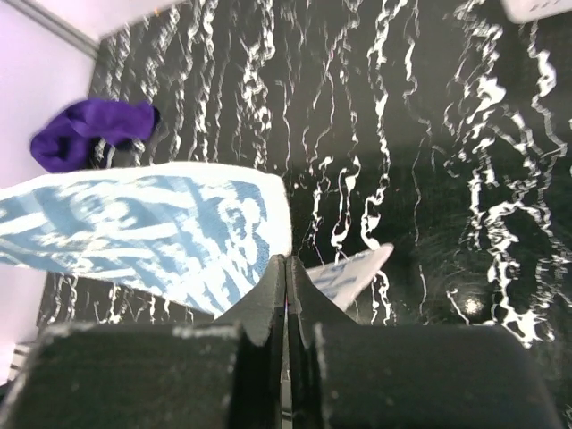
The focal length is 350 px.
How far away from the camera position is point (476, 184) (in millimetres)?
382

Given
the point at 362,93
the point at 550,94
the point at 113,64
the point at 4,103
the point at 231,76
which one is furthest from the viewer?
the point at 113,64

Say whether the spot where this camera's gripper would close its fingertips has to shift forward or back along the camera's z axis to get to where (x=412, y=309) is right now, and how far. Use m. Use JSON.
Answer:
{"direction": "forward", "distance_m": 0.236}

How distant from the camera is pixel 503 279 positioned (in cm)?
35.0

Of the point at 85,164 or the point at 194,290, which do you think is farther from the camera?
the point at 85,164

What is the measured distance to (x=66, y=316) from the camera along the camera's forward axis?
2.239ft

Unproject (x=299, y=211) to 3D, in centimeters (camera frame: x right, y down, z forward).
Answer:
(1.4, -1.0, 48.2)

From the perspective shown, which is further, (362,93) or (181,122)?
(181,122)

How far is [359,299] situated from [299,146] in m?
0.231

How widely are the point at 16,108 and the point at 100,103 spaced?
0.727 feet

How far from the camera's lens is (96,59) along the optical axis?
2.830 feet

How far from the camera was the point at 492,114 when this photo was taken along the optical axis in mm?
389

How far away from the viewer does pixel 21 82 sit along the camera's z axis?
756 mm

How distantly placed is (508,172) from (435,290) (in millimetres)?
148

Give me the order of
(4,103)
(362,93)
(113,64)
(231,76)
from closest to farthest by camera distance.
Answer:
(362,93) < (231,76) < (4,103) < (113,64)

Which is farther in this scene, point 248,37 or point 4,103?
point 4,103

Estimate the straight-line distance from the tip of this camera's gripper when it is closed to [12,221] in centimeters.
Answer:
18.1

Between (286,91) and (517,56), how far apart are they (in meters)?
0.302

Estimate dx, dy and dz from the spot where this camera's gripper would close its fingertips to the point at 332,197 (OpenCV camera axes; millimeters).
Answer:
(59, -46, 313)

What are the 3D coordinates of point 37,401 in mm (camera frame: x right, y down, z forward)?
(-22, 16, 30)

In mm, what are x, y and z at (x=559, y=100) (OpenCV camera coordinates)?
(282, -123, 362)

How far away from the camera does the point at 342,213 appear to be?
1.478 ft

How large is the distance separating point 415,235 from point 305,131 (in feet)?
0.711

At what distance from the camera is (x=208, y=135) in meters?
0.602

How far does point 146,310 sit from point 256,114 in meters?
0.370

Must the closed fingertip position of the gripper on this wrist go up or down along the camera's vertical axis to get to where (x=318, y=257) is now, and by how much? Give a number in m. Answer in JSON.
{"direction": "down", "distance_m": 0.032}

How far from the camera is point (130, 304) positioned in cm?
60.2
